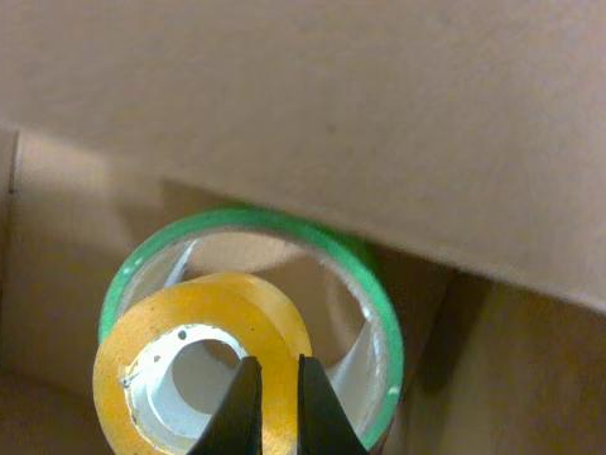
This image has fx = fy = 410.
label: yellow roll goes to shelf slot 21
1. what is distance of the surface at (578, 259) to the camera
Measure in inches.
2.3
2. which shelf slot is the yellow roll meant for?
it's meant for shelf slot 21.
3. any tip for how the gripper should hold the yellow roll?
pinch it gently by its rim
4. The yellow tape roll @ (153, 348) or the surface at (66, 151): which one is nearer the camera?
yellow tape roll @ (153, 348)
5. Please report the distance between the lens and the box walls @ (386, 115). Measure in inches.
2.4
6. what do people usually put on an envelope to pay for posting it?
a postage stamp
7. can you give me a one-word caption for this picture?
tape
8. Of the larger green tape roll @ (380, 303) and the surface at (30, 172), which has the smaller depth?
larger green tape roll @ (380, 303)
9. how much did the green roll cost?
i can't tell the price from a photo.
